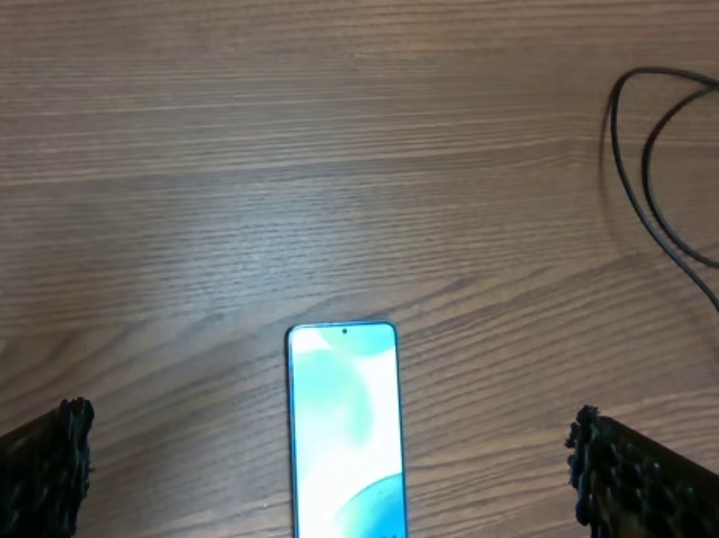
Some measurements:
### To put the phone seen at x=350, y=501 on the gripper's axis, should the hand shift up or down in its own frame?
Down

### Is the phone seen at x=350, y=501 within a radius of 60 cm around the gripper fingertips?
Yes

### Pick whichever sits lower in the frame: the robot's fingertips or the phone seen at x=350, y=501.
The phone seen at x=350, y=501

